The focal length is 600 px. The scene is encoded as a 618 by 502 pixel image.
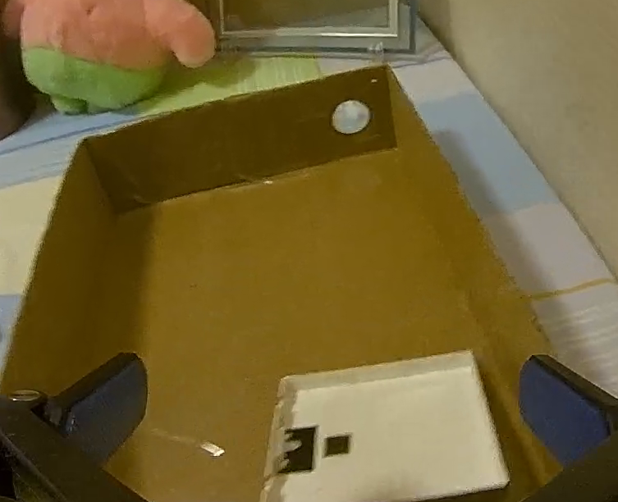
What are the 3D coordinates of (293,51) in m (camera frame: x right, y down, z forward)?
(-0.016, -0.191, 0.566)

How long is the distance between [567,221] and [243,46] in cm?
37.6

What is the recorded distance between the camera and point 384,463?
8.87 inches

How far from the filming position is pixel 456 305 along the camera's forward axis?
0.305 m

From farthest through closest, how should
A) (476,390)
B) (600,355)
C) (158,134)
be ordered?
(158,134), (600,355), (476,390)

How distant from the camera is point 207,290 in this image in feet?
1.144

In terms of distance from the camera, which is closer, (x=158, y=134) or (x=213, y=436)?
(x=213, y=436)

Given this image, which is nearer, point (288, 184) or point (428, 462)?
point (428, 462)

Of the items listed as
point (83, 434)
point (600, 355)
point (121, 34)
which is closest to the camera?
point (83, 434)

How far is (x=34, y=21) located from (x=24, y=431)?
21.02 inches

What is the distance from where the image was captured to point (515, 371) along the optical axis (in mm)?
242

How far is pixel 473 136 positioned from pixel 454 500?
289mm

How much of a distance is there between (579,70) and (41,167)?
44.2cm

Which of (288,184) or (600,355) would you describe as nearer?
(600,355)

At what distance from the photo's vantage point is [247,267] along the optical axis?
0.357 meters

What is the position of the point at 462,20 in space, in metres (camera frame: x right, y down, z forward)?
(0.129, -0.193, 0.480)

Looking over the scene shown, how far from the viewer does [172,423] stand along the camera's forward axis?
11.13 inches

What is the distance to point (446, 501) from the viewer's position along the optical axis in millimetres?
199

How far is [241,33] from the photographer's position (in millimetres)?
577

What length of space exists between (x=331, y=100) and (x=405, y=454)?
0.803 feet

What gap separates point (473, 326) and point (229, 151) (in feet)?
0.667

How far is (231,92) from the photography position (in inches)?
21.12

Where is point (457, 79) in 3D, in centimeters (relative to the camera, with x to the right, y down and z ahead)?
(12.4, -14.3, 48.9)
